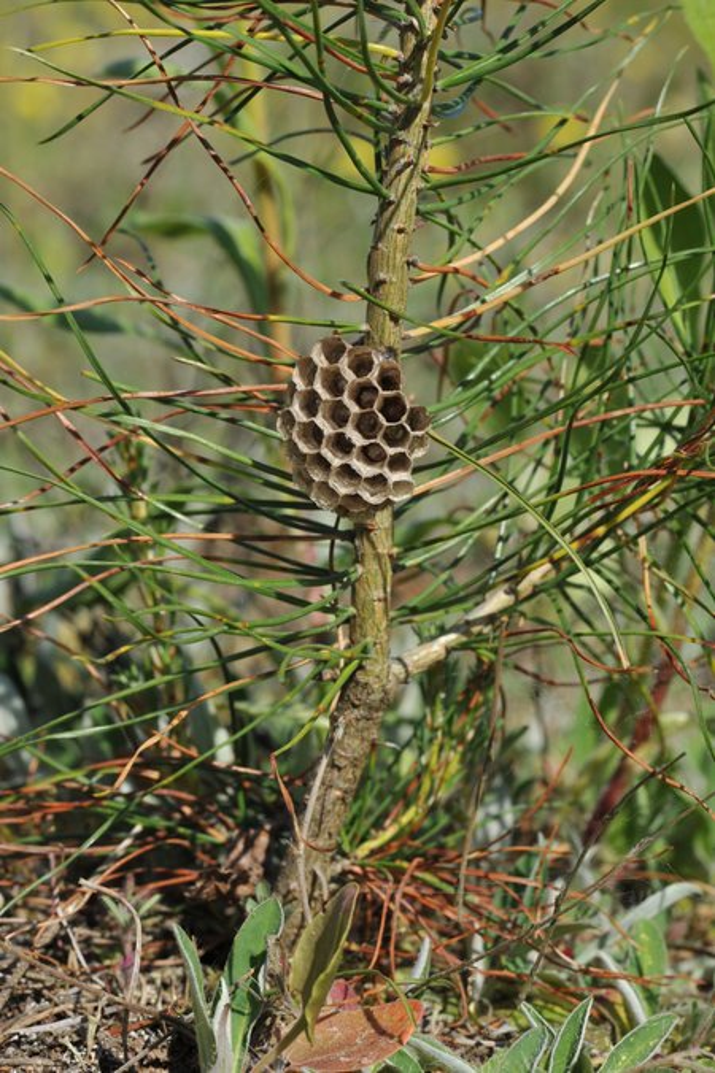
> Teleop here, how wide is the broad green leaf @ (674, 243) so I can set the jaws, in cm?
1.3cm
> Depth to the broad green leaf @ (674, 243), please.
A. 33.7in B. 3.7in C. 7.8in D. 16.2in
D
